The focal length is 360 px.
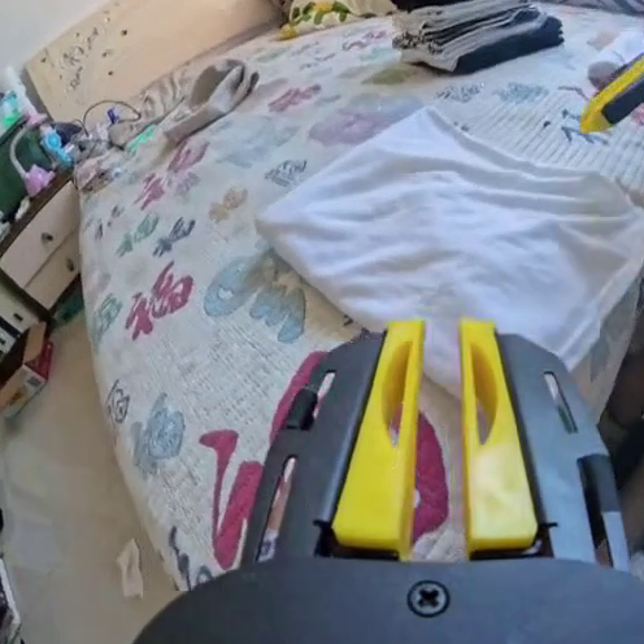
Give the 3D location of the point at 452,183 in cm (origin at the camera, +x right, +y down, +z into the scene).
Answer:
(14.4, -16.2, 38.3)

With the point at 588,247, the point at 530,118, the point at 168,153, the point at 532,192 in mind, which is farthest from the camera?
the point at 168,153

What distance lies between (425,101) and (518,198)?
319 mm

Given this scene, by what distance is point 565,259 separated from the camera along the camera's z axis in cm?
27.4

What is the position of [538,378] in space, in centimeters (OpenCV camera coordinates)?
(5.5, 1.5, 8.2)

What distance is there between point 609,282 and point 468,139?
0.278 metres

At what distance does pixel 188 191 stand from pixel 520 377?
69.8 cm

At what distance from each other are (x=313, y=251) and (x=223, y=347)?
0.455 feet

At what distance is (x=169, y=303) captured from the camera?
0.481 meters

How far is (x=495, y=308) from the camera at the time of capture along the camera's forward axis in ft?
0.906

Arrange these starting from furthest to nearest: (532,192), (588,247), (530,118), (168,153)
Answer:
(168,153), (530,118), (532,192), (588,247)

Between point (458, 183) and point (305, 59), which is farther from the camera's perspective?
point (305, 59)

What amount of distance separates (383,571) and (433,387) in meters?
0.230

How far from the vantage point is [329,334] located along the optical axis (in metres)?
0.332

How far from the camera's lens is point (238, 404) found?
33.1cm

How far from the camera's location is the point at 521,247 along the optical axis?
0.296m

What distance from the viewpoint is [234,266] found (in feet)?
1.520

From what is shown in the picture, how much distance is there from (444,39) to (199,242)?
0.567 meters

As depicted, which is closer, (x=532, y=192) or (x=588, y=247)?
(x=588, y=247)

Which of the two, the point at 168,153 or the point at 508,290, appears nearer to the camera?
the point at 508,290

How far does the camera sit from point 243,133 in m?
0.728

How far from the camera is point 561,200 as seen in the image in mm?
305

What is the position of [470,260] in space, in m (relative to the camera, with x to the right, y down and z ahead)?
(0.135, -0.058, 0.312)
